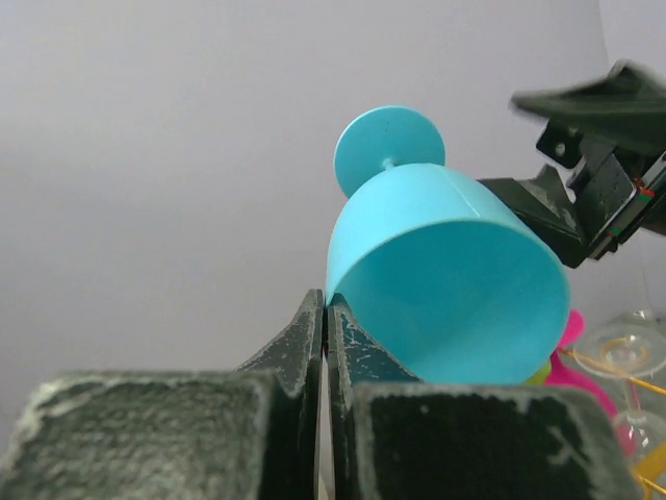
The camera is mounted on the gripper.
Of point [435, 158] and point [299, 32], the one nearer the lens is point [435, 158].
The difference in camera distance, point [220, 249] minus point [592, 205], is 384 millimetres.
Of the two, point [51, 180] and point [431, 243], the farther is point [51, 180].
The estimated depth of point [406, 149] from the camera is 268 millimetres.
As the crow flies, point [592, 205] to point [51, 180] is 622 millimetres.
